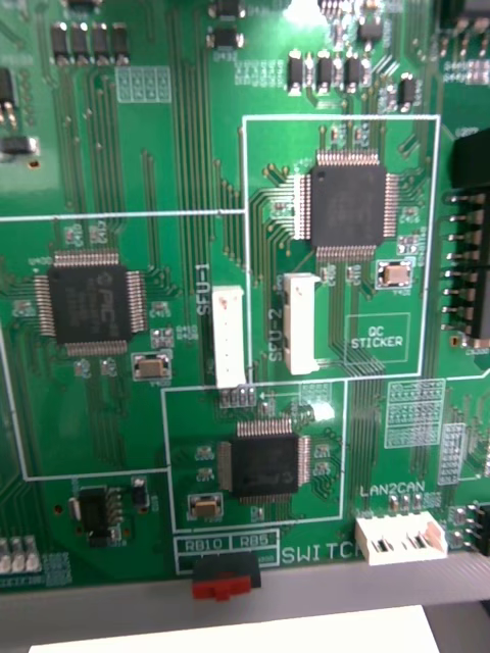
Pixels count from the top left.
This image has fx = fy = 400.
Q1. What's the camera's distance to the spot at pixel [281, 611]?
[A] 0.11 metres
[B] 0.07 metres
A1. [B]

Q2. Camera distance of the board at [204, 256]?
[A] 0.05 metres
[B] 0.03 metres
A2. [A]

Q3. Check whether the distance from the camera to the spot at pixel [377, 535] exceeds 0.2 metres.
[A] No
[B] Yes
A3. [A]

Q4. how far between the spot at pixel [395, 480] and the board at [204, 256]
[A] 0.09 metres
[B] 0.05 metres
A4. [B]

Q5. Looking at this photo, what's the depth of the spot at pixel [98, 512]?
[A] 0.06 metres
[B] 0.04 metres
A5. [A]

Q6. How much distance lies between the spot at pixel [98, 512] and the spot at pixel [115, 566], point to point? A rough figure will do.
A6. 0.01 metres

